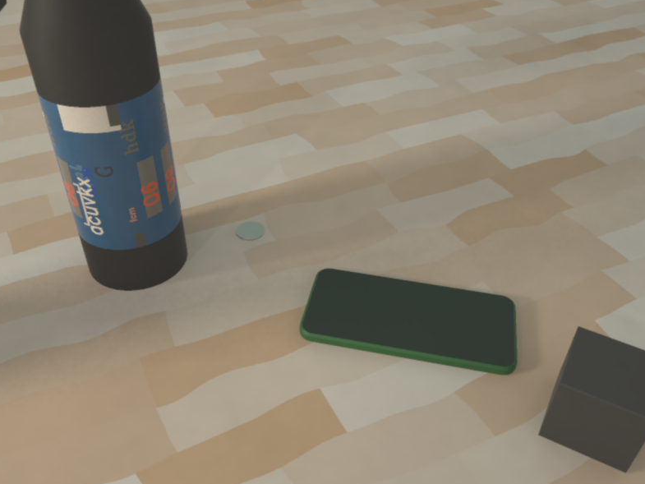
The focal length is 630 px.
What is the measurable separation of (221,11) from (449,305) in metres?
0.660

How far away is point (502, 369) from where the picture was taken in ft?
1.332

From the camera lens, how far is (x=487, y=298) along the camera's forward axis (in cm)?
45.5

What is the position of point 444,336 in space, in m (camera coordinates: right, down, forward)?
(0.083, 0.064, 0.425)

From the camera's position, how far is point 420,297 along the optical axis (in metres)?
0.454

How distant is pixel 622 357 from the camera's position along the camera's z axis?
35.9 centimetres

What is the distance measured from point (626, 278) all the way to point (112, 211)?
38.7cm

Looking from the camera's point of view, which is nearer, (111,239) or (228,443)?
(228,443)

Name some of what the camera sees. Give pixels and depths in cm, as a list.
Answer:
- phone [412,320]: 43.6 cm
- block [601,400]: 33.6 cm
- coin [250,231]: 52.0 cm

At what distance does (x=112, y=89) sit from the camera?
1.210 ft

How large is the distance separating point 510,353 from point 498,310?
0.040 meters

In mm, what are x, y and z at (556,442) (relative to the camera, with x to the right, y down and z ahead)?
(139, 119, 371)

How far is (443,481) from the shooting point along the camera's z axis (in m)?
0.352

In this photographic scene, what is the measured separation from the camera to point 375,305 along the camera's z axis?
44.7 cm

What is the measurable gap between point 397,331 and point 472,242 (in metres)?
0.131

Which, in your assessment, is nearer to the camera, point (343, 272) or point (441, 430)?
point (441, 430)

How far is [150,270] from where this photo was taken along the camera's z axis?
46.0cm

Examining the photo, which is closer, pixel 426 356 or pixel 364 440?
pixel 364 440
